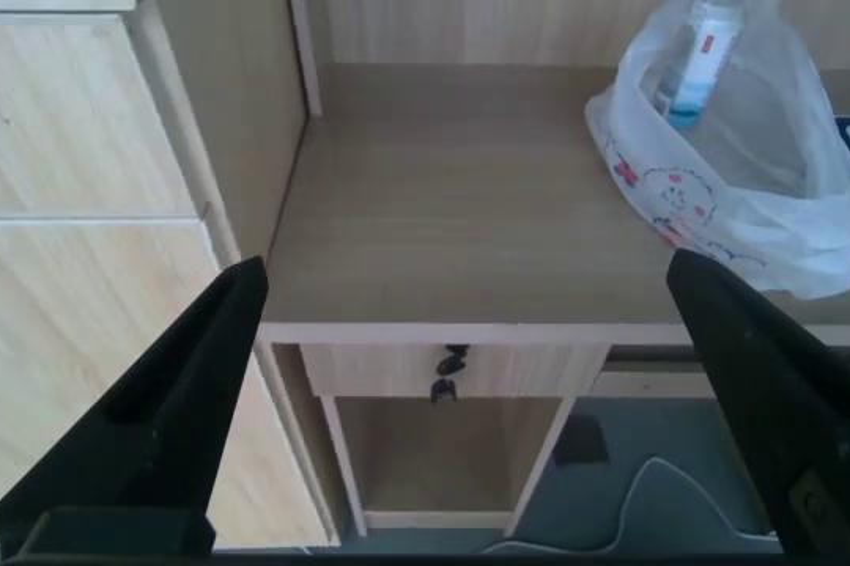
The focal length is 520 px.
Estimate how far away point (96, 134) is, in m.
0.306
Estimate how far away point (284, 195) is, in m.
0.534
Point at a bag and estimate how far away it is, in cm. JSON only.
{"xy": [732, 158], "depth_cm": 57.6}
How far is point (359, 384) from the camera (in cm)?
53.1
